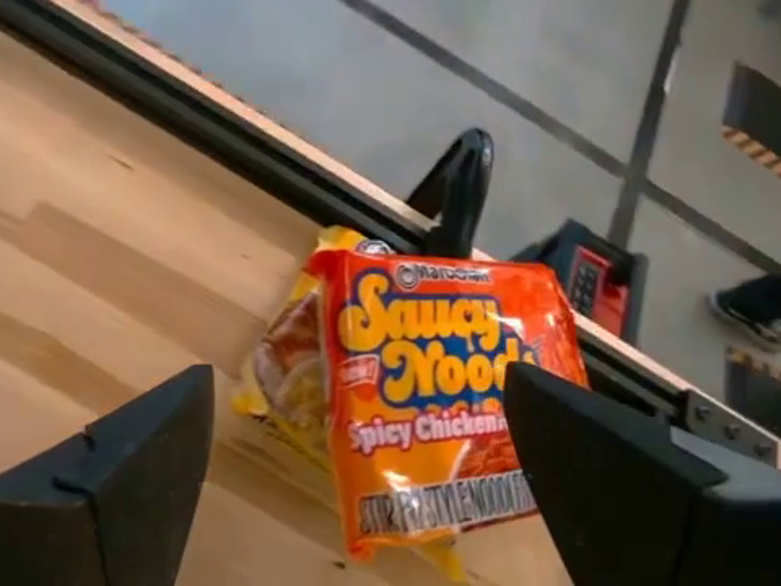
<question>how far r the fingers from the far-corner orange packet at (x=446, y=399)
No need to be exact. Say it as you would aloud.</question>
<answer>one hundred three millimetres</answer>
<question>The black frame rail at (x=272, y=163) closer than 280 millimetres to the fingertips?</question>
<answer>yes</answer>
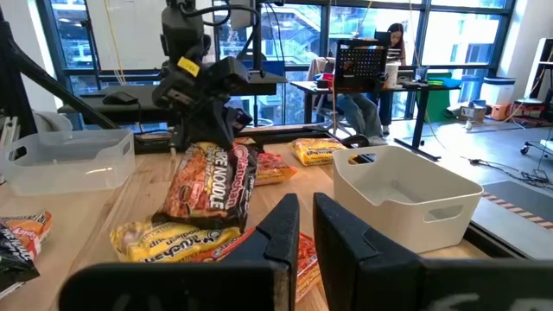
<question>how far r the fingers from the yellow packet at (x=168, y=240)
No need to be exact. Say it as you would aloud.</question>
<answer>two hundred seventy-one millimetres</answer>
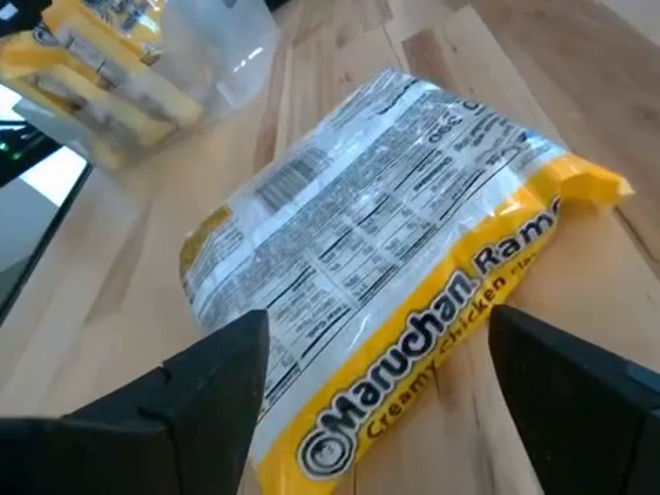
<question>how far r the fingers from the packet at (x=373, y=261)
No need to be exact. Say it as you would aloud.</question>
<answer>twenty-three millimetres</answer>
